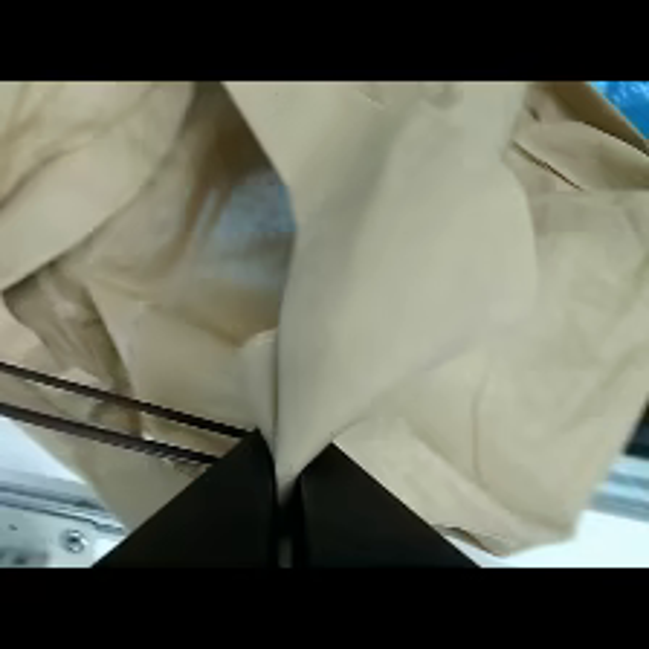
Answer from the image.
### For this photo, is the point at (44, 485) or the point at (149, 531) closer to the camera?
the point at (149, 531)

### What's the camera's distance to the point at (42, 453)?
51.6 cm

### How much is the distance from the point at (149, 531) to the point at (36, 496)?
41.4 cm

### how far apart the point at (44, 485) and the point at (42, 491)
0.6 cm

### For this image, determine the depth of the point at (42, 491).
52.5 cm

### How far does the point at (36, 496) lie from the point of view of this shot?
52.6 cm

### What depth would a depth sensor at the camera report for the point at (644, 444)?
47.5 cm

